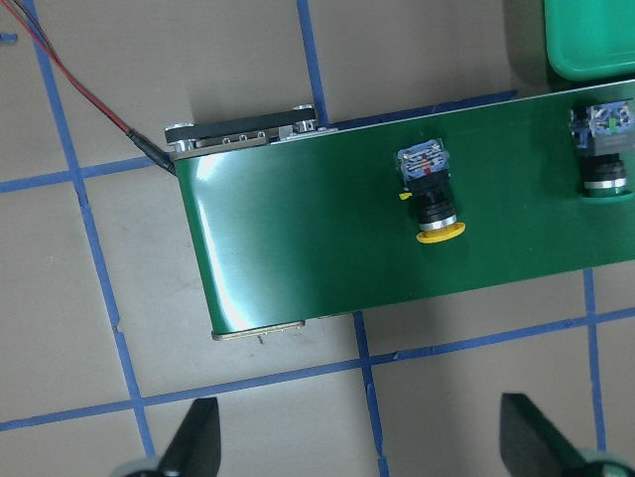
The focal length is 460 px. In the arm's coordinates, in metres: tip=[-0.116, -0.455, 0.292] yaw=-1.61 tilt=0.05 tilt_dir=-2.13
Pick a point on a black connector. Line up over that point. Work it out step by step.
Black connector: at (151, 149)
Spot straight below the gripper: (326, 272)
Error right in the image ≈ -0.157 m
Error up in the image ≈ 0.108 m
Image right, in the arm's axes = (cos(yaw), sin(yaw)) = (cos(-1.61), sin(-1.61)) = (-0.039, -0.999)
Image up, in the arm's axes = (-sin(yaw), cos(yaw)) = (0.999, -0.039)
Move = error right × image right + error up × image up = -0.157 × (-0.039, -0.999) + 0.108 × (0.999, -0.039) = (0.114, 0.153) m
Target = tip + move = (-0.116, -0.455) + (0.114, 0.153) = (-0.002, -0.302) m
Length of the move = √(0.114² + 0.153²) = 0.191 m
Lined up before moving (within 0.02 m)? 0.191 ≥ 0.02, so no
